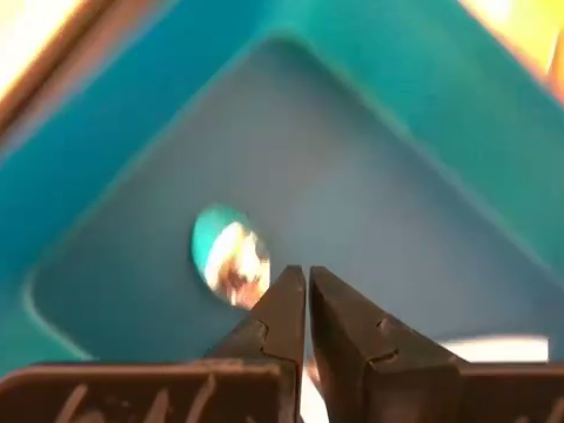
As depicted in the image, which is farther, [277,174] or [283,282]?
[277,174]

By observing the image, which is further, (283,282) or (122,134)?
(122,134)

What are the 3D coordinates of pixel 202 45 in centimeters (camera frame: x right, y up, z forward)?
(-3.1, 6.5, 14.7)

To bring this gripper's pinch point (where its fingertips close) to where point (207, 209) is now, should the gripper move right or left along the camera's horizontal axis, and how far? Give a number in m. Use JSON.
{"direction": "left", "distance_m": 0.039}

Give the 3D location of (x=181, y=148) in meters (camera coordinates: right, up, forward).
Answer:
(-0.042, 0.026, 0.159)

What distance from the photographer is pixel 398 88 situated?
17.3 centimetres

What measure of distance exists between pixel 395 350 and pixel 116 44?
0.154m

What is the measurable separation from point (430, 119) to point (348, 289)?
0.118m

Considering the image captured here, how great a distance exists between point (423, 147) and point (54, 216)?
6.37 inches

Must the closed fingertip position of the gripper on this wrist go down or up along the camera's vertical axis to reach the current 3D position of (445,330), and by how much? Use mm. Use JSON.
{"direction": "down", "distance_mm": 36}

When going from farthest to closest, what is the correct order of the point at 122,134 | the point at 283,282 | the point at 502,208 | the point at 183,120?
the point at 502,208 > the point at 183,120 > the point at 122,134 > the point at 283,282

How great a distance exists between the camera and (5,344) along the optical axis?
0.136m

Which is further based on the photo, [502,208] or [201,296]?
[502,208]

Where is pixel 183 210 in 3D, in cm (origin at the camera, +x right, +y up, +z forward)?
(-4.1, 0.0, 15.7)

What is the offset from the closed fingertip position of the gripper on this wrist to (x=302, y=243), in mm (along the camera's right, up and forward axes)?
(2, 6, 58)

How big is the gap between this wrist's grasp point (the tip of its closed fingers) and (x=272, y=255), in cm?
5.5

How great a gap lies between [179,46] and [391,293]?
136mm

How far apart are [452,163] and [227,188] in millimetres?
109

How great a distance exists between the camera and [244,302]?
0.159 meters

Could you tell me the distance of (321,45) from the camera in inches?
6.79

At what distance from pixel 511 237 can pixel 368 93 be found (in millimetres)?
102

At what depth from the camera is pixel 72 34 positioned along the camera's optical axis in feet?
0.485

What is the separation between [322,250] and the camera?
16.9cm

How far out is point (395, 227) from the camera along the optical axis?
0.177m

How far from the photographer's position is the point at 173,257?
15.5 centimetres

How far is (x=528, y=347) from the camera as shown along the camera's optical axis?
0.187 meters

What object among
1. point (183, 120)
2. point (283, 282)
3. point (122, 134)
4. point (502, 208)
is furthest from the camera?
point (502, 208)
